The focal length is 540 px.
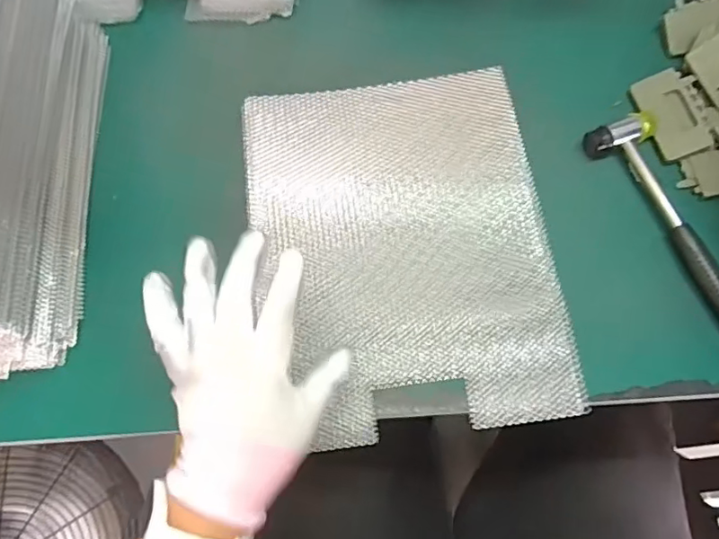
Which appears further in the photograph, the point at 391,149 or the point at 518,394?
the point at 391,149

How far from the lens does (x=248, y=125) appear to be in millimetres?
512

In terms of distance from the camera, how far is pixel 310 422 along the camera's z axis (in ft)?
1.217

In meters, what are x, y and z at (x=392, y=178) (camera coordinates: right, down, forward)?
(0.031, -0.082, 0.494)

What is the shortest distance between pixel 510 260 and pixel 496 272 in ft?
0.052

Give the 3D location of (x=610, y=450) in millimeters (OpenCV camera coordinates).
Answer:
(255, 183, 533)

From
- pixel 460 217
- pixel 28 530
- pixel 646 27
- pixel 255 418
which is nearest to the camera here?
pixel 255 418

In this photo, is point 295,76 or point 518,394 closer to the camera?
point 518,394

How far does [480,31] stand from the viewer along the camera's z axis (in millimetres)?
559

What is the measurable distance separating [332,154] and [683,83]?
326mm

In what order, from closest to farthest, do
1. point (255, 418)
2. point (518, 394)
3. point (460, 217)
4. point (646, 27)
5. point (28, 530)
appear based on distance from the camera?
point (255, 418) < point (518, 394) < point (460, 217) < point (646, 27) < point (28, 530)

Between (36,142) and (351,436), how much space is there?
349 mm

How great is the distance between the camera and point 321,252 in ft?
1.531

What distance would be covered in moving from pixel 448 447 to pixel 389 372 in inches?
24.97

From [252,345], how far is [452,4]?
42.6cm

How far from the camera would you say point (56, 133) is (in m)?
0.488

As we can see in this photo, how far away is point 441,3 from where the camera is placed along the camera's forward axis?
570mm

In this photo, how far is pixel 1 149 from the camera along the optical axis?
1.375ft

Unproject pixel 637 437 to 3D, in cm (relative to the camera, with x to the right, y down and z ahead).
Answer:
(29.0, 17.4, 54.8)

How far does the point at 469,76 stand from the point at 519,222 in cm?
16.0

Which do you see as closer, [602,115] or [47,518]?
[602,115]

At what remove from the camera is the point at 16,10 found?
45.8 cm

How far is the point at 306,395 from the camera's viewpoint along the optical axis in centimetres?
36.8
